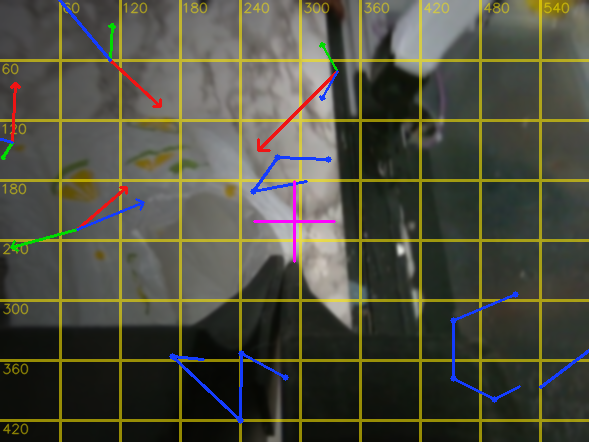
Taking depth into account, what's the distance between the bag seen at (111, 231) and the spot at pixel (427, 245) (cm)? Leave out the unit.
42
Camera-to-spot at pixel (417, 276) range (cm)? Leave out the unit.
52
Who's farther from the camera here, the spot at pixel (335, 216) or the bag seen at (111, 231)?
spot at pixel (335, 216)
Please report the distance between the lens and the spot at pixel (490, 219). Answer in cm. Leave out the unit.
57
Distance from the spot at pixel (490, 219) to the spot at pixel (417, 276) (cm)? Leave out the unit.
17
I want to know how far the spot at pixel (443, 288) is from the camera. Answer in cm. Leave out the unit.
52
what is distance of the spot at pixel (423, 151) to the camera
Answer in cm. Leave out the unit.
59
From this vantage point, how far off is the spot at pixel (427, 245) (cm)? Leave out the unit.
53
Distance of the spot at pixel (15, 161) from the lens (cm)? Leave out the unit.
37
